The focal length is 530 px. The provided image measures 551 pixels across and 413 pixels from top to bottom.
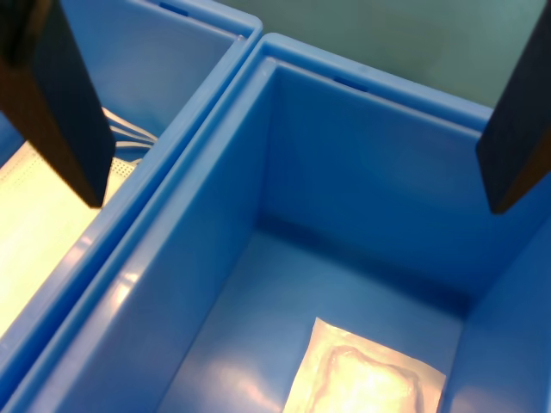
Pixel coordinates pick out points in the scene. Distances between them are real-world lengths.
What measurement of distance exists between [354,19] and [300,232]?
0.13m

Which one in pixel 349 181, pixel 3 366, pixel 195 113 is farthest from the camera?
pixel 349 181

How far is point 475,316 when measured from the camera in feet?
0.91

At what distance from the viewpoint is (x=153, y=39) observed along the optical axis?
0.26 meters

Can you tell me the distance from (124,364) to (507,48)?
0.25 m

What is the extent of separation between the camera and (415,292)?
0.30m

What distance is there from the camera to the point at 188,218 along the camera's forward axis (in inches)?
7.36

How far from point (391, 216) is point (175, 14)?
13.9cm

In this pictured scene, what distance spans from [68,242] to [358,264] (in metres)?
0.16

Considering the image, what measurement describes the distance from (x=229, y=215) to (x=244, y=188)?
0.02 meters

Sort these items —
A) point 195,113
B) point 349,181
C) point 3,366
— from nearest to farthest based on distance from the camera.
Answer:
point 3,366 < point 195,113 < point 349,181

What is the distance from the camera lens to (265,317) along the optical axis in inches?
11.26

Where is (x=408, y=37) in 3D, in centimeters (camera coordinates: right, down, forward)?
(7.5, -9.7, 30.8)

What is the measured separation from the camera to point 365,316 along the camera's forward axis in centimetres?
28.9

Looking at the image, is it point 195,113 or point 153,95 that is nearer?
point 195,113

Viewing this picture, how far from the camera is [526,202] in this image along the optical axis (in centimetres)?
22.4

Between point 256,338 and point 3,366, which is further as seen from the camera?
point 256,338

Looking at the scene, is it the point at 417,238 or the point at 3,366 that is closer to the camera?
the point at 3,366

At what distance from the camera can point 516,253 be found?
24.7 cm

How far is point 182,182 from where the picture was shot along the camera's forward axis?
0.19 metres

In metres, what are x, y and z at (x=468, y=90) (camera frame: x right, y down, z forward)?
(0.112, -0.068, 0.315)

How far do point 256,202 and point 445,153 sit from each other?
0.366 feet

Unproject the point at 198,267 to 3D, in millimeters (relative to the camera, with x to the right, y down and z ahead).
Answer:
(-34, 26, 226)
